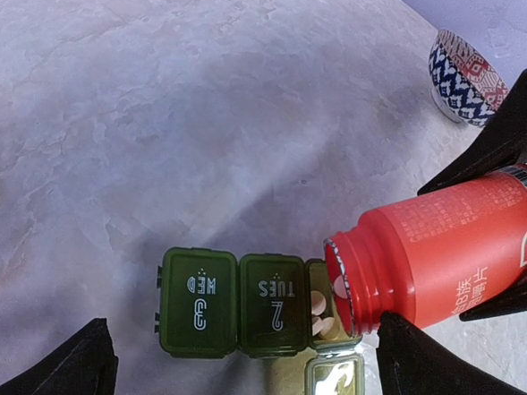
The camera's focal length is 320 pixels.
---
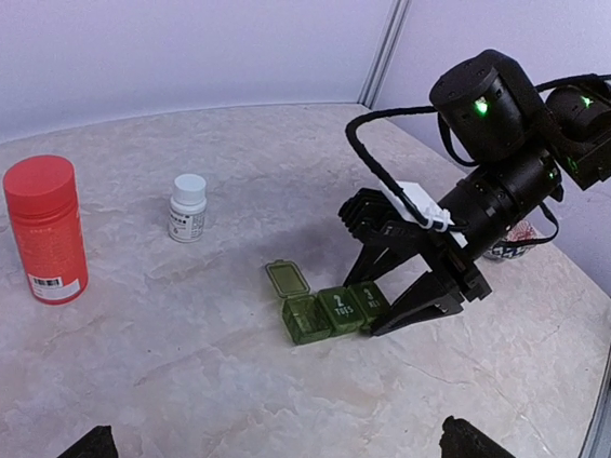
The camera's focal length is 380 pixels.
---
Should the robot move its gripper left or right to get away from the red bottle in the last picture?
right
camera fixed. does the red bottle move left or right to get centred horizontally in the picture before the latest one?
left
